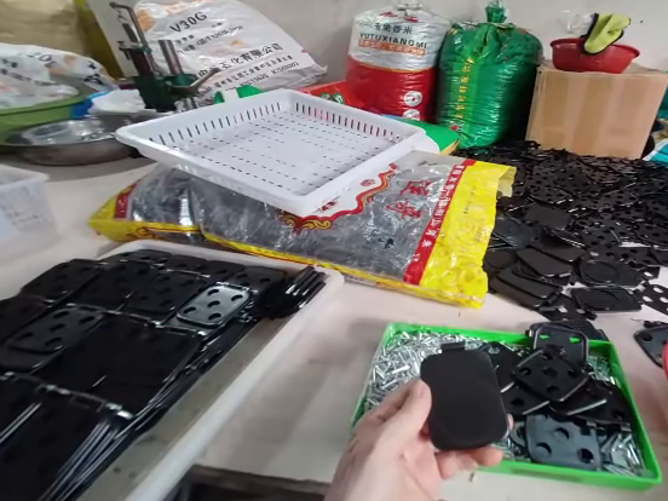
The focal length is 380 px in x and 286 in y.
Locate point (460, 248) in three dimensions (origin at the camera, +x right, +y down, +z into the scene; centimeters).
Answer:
(16.7, 0.1, 49.5)

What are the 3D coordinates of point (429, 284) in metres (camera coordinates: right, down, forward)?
(0.122, 0.058, 0.490)

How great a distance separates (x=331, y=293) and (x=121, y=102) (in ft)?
3.911

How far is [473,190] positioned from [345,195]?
193 millimetres

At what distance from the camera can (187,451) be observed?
1.238 ft

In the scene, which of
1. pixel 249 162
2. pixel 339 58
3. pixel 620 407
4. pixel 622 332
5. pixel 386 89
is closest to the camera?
pixel 620 407

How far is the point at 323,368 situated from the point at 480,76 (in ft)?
3.233

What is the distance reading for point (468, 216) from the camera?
0.516 metres

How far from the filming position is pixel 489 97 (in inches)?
36.72

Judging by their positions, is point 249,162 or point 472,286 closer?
point 472,286

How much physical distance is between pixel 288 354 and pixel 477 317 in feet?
0.743

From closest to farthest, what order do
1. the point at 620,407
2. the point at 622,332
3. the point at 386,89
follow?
the point at 620,407
the point at 622,332
the point at 386,89

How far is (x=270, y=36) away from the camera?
3.934 feet

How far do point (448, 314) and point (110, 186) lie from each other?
2.706 ft

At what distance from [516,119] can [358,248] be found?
0.860 metres

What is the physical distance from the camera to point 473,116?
970 millimetres

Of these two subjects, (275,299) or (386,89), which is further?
(386,89)

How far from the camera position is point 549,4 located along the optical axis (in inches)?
34.80

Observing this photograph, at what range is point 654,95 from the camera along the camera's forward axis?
2.190 ft

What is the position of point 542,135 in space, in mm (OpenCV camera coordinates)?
(545, -395, 868)

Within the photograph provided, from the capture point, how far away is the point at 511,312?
1.580ft

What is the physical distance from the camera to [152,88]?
3.418ft

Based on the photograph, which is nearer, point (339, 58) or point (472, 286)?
point (472, 286)
